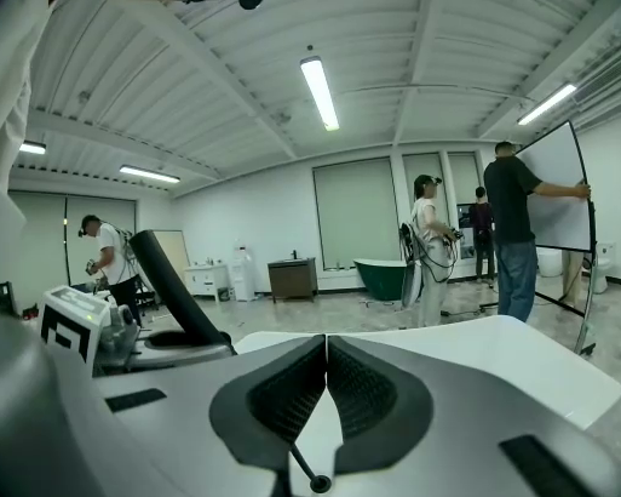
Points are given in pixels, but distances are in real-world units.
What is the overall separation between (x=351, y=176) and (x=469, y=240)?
148.01 inches

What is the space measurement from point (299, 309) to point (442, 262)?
9.945ft

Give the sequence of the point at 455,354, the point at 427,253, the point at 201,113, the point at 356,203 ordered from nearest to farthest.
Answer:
the point at 455,354, the point at 427,253, the point at 201,113, the point at 356,203

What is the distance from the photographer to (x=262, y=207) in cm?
525.4

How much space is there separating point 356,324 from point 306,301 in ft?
5.737

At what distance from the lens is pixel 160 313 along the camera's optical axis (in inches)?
174.26

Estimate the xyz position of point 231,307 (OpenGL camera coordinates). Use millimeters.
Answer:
(-2097, -1564, -4594)

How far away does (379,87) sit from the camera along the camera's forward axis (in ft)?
7.455

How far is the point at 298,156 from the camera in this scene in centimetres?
458.9

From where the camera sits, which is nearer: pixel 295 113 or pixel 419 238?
pixel 419 238

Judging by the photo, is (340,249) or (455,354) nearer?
(455,354)

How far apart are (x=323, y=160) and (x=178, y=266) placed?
5.908 metres

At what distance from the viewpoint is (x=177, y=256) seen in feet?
18.611

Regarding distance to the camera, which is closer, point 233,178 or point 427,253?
point 427,253

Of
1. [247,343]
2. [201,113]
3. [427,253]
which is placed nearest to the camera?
[247,343]

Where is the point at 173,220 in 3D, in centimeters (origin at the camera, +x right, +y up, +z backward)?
(-511.1, 101.7, -595.0)

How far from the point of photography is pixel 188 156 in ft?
13.723

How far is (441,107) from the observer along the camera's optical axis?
280.9 cm

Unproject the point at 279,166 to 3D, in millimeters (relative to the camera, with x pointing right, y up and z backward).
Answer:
(-948, 2399, -5076)

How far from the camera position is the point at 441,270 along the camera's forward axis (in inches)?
76.11

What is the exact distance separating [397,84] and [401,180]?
2439 mm

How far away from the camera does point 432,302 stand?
2.030 meters

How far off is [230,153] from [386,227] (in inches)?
185.90
